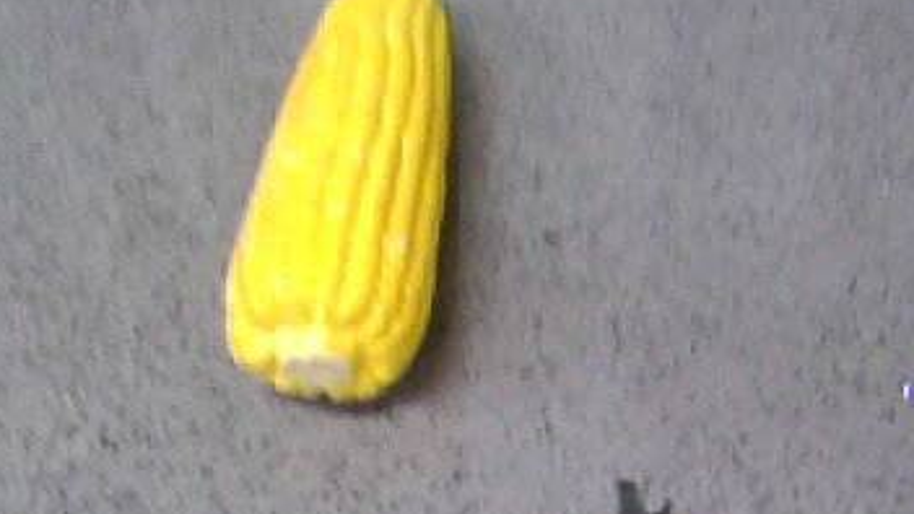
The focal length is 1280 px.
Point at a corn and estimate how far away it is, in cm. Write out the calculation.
Pixel: (338, 237)
Edges: (262, 156), (443, 189)
Size in pixels = √((443 - 262)² + (189 - 156)²) = 184 px
Actual size ≈ 4.9 cm
Distance = focal length × actual size / size in pixels = 1280 × 4.9 / 184 = 34.1 cm
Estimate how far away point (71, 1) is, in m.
0.458
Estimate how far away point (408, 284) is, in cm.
32.0
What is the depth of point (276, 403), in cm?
33.5
